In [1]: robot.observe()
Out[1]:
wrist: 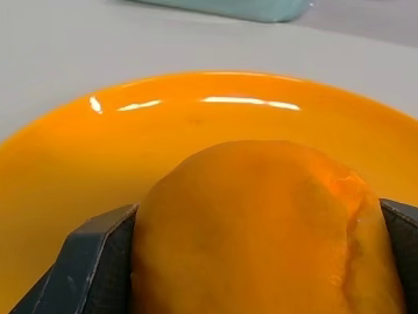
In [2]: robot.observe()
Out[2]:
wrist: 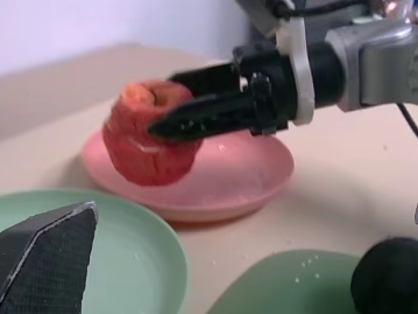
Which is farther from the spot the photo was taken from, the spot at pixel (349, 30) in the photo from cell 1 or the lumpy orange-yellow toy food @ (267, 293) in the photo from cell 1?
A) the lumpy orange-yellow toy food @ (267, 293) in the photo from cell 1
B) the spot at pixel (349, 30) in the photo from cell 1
B
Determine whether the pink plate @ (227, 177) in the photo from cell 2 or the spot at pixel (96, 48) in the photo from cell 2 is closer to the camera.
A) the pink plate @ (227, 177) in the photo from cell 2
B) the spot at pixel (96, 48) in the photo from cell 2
A
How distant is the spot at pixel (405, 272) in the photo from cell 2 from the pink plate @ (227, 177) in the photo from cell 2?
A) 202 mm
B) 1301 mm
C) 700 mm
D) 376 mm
A
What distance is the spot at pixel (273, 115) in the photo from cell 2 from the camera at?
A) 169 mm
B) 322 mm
B
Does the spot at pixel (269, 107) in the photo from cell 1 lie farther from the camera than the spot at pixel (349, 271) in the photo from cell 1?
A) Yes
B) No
A
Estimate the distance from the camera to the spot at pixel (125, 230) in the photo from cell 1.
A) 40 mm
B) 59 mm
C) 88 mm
C
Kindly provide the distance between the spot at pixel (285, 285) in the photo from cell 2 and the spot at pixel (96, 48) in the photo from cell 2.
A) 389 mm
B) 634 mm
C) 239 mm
B
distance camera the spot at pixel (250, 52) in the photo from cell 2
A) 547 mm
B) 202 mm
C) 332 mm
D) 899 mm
C
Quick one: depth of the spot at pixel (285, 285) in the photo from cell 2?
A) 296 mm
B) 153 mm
A
